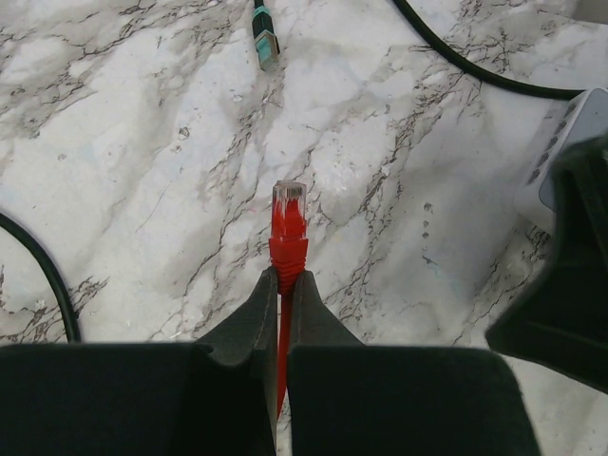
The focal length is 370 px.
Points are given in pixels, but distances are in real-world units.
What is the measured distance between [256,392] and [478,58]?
11.53 inches

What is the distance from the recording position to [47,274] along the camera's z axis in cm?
21.2

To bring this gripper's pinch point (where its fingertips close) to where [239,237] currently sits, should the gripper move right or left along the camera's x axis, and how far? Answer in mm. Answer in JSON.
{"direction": "left", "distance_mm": 35}

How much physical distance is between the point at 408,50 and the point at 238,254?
0.188 metres

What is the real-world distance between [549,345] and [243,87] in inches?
8.92

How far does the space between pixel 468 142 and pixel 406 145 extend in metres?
0.047

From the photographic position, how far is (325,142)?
9.78 inches

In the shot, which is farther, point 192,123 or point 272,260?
point 192,123

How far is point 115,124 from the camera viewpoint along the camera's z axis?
0.766ft

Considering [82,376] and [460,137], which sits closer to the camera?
[82,376]

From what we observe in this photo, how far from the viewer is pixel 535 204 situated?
0.238 metres

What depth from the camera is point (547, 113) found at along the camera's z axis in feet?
0.894

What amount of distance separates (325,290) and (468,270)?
3.86 inches

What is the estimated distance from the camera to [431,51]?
268 millimetres

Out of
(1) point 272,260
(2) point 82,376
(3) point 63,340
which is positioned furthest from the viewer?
(3) point 63,340

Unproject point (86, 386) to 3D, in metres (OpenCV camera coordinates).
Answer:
(-0.019, 0.013, 0.032)

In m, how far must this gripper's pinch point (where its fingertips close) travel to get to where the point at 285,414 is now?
0.093

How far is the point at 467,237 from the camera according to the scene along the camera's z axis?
251 millimetres

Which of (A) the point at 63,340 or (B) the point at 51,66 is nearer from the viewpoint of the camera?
(A) the point at 63,340

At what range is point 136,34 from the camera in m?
0.244

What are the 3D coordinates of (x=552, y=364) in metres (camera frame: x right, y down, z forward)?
(0.113, 0.061, 0.170)

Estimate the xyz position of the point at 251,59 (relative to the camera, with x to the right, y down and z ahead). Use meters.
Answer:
(-0.038, -0.117, 0.251)

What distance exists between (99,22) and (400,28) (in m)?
0.206

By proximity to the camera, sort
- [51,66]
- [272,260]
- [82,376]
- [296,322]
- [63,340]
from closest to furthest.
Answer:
[82,376] < [296,322] < [272,260] < [63,340] < [51,66]

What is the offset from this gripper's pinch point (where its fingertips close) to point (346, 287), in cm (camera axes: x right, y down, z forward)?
(3.1, 1.6, 8.7)

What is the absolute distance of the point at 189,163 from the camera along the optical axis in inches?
9.27

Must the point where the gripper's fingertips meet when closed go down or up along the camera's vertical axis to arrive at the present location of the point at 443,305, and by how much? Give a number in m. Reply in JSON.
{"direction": "down", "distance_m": 0.029}
